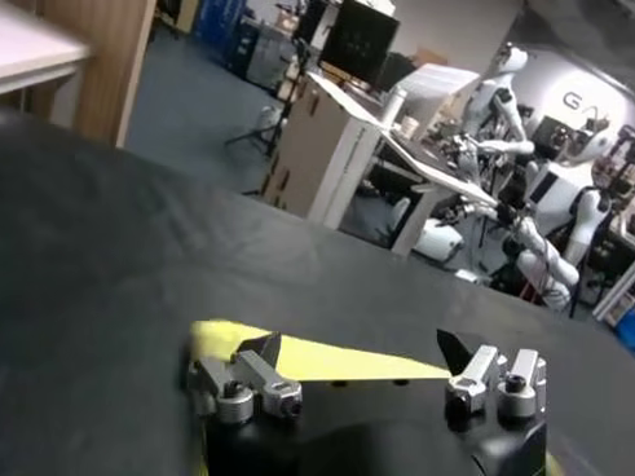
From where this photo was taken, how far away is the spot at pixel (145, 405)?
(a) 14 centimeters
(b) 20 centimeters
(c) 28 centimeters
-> c
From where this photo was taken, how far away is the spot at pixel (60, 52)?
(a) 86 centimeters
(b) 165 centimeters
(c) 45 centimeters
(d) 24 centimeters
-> a
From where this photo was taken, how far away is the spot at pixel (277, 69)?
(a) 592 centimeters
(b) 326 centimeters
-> a
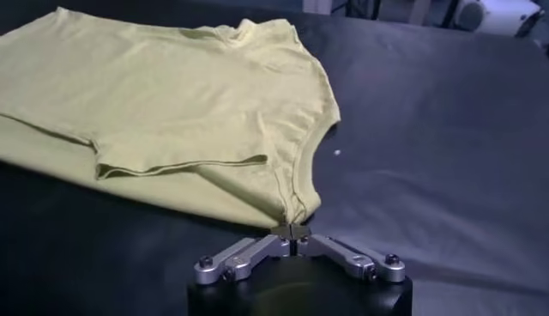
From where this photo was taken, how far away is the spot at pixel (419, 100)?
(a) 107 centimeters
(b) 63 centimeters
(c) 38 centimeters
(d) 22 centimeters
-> c
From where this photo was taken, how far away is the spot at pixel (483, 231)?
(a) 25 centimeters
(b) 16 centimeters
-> a
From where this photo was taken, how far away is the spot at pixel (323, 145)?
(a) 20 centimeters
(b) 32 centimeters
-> b
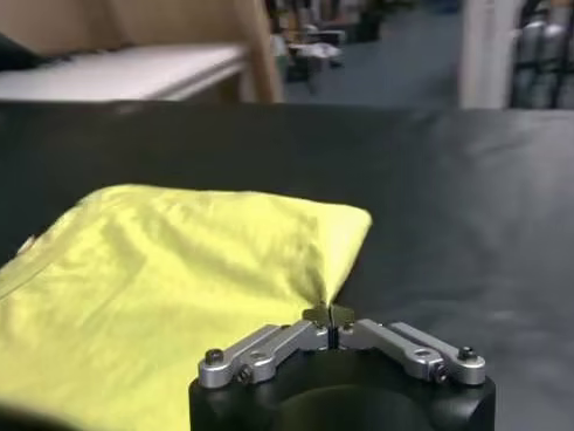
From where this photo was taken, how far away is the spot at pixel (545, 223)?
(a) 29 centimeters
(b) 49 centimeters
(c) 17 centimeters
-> a
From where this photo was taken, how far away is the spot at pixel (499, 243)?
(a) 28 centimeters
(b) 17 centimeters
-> a
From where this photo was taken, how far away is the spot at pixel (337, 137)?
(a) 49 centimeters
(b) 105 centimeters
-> a
